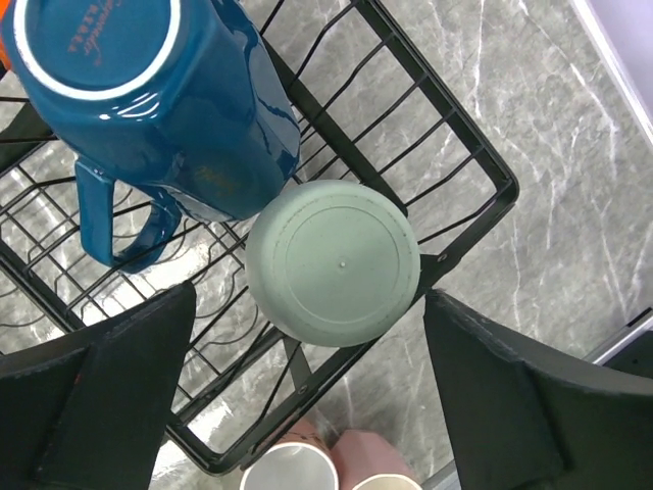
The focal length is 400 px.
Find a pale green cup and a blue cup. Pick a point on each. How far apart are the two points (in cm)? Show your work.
Pale green cup: at (334, 260), depth ≈ 12.7 cm
Blue cup: at (154, 102), depth ≈ 10.8 cm
Gap across the image ≈ 6.6 cm
Depth gap = 12.7 − 10.8 = 1.9 cm
Total distance = √(gap across the image² + depth gap²) = √(6.6² + 1.9²) = 6.9 cm
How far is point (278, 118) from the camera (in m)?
0.167
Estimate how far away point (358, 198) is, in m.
0.128
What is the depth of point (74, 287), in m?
0.381
